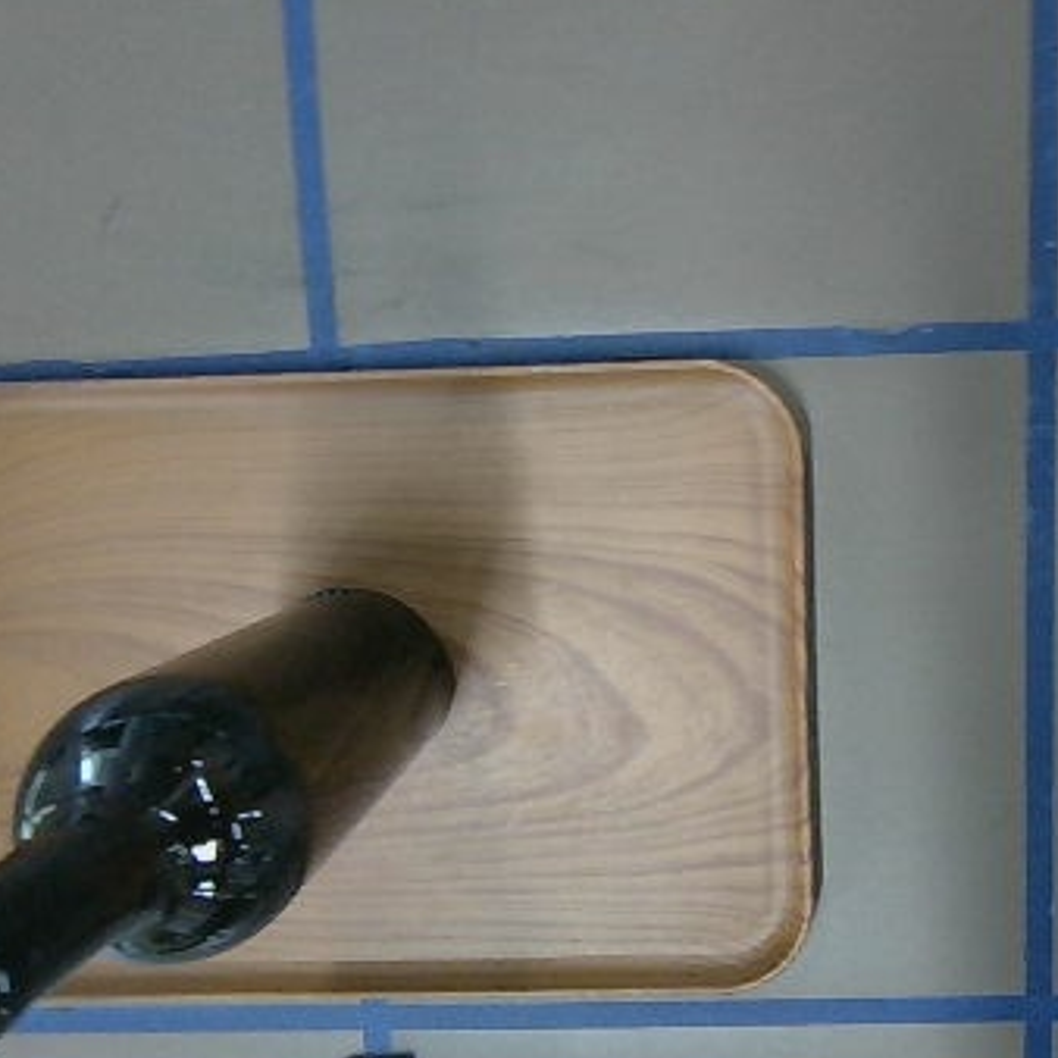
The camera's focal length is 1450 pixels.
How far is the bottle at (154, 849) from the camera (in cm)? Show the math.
Real span ≈ 6.9 cm
Edges: (87, 700), (203, 957)
Apparent span = sqrt((203 - 87)^2 + (957 - 700)^2) = 282 px
Depth = focal length * real span / apparent span = 1450 * 6.9 / 282 = 35.5 cm
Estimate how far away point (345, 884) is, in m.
0.522
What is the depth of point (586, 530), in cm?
49.6
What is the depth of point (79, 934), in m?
0.298
